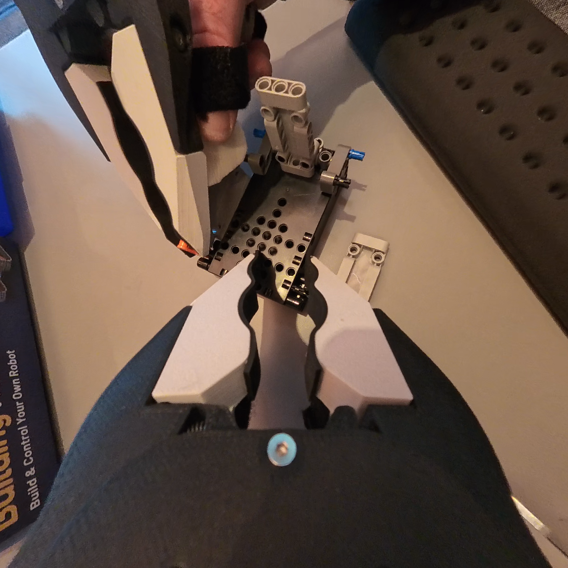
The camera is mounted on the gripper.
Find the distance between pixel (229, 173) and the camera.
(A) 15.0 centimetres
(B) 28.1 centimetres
A

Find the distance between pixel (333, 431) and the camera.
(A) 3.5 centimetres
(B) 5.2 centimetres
B

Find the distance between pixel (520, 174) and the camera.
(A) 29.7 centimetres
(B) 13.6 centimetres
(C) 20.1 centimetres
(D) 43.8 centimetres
B

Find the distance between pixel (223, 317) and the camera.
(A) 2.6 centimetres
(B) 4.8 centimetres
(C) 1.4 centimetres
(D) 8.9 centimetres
D

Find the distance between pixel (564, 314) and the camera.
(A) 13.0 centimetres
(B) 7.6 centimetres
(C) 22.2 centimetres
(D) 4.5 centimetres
A

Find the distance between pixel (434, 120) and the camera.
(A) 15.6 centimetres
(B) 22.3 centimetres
A

